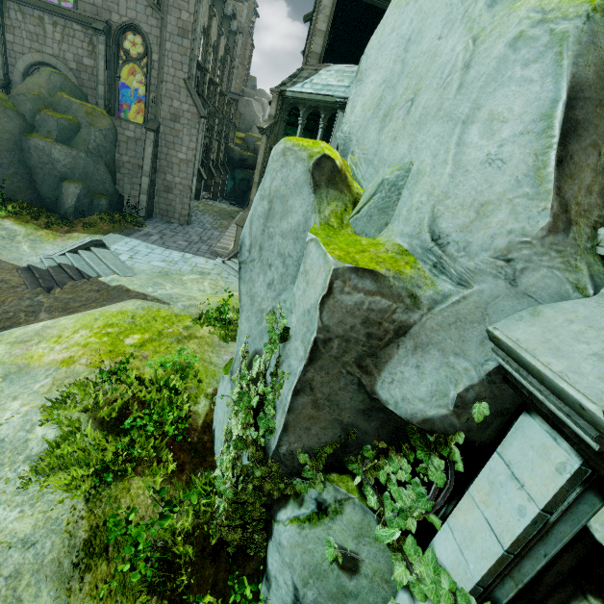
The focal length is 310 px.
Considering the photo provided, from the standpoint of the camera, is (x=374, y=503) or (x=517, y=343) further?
(x=374, y=503)

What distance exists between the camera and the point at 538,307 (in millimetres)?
2160

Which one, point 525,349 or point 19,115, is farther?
point 19,115

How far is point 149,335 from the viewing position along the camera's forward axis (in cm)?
836

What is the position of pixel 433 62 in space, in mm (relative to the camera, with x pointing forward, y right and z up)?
(3187, 1363, 2482)

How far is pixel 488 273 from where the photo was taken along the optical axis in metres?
2.34

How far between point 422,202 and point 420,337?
3.94 ft

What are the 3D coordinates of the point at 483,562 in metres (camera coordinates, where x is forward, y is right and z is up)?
(2.38, 1.40, -2.01)

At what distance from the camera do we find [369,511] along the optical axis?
11.4 feet

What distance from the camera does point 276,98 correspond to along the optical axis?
1577cm

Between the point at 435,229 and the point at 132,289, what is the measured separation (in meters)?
11.7

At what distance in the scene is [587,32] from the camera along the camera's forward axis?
2.01 meters

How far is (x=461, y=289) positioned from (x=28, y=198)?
2339cm

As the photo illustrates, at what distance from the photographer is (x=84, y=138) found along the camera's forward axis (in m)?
17.9

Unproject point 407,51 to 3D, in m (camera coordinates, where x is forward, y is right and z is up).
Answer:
(3.72, 1.28, 3.04)

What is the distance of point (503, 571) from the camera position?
2276 millimetres

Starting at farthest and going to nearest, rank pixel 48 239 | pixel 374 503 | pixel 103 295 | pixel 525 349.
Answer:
pixel 48 239, pixel 103 295, pixel 374 503, pixel 525 349

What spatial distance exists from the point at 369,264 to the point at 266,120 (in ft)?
54.4

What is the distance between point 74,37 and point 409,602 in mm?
28326

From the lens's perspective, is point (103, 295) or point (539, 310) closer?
point (539, 310)

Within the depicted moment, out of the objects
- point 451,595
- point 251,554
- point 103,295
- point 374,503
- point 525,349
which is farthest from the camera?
point 103,295

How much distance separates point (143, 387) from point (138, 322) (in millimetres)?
3455

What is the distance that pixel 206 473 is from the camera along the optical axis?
492 centimetres
